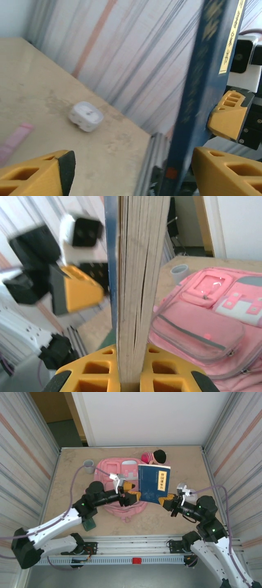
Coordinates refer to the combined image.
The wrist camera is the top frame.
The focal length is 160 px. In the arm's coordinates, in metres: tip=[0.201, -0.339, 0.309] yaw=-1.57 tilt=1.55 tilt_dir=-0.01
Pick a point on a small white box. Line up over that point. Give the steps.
Small white box: at (86, 116)
Where the gripper would land: (132, 157)
Offset right in the picture ≈ -0.020 m
Offset up in the picture ≈ 0.327 m
Picture right, in the arm's axes = (cos(yaw), sin(yaw)) = (cos(-1.57), sin(-1.57)) = (0.001, -1.000)
Picture up, in the arm's axes = (-sin(yaw), cos(yaw)) = (1.000, 0.001)
Move = offset right * picture right + offset up * picture up = -0.020 * (0.001, -1.000) + 0.327 * (1.000, 0.001) = (0.327, 0.020) m
New position = tip + move = (0.201, -0.339) + (0.327, 0.020) = (0.528, -0.319) m
Length of the move = sqrt(0.327^2 + 0.020^2) = 0.328 m
Lined up to begin with (within 0.02 m)? 0.328 >= 0.02, so no
